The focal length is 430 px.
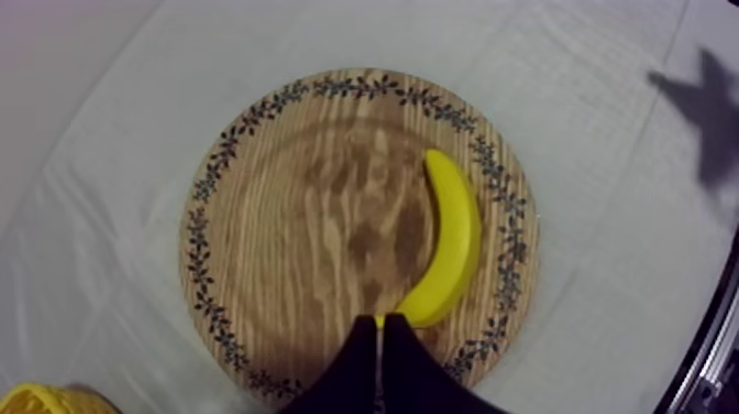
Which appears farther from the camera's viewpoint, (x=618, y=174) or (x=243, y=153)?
(x=243, y=153)

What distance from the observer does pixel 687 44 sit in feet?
1.205

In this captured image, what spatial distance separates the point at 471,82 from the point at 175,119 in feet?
1.060

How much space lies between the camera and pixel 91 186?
17.40 inches

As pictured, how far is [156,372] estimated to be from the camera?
1.253 feet

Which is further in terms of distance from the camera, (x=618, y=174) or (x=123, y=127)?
(x=123, y=127)

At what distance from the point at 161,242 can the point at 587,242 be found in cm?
41.9

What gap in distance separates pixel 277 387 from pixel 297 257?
121 millimetres

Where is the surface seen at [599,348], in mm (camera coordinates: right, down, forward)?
(201, 119, 316)

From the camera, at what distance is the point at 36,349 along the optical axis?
16.21 inches

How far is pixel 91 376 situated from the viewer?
1.290ft

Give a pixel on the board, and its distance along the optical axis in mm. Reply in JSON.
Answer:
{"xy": [308, 232], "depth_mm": 385}

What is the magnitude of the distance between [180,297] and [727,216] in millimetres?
567

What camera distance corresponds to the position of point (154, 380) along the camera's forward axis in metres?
0.380

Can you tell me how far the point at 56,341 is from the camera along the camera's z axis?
409mm

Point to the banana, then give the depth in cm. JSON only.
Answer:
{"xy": [451, 238], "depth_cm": 33.5}

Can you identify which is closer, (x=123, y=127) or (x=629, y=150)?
(x=629, y=150)

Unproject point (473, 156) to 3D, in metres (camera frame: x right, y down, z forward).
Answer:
(0.094, -0.049, 0.372)

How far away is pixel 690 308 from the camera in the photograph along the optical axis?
0.307m
